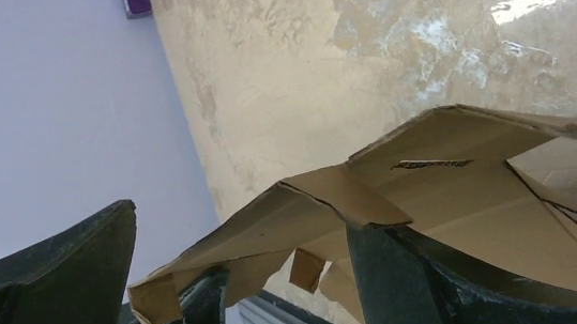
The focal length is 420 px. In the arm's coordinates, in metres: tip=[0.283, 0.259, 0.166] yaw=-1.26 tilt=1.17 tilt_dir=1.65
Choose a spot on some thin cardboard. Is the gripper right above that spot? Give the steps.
Thin cardboard: at (438, 175)
Spot straight below the gripper: (269, 199)
Gap right in the picture ~ 0.016 m
Gap up in the picture ~ 0.001 m
Picture right, in the arm's axes = (cos(yaw), sin(yaw)) = (cos(-1.26), sin(-1.26)) = (0.306, -0.952)
Picture up, in the arm's axes = (-sin(yaw), cos(yaw)) = (0.952, 0.306)
Move = gap right * picture right + gap up * picture up = 0.016 * (0.306, -0.952) + 0.001 * (0.952, 0.306) = (0.006, -0.015) m
New position = tip + move = (0.283, 0.259) + (0.006, -0.015) = (0.289, 0.244) m
Distance to move = sqrt(0.006**2 + (-0.015)**2) = 0.016 m
Lined up (within 0.02 m)? 0.016 < 0.02, so yes
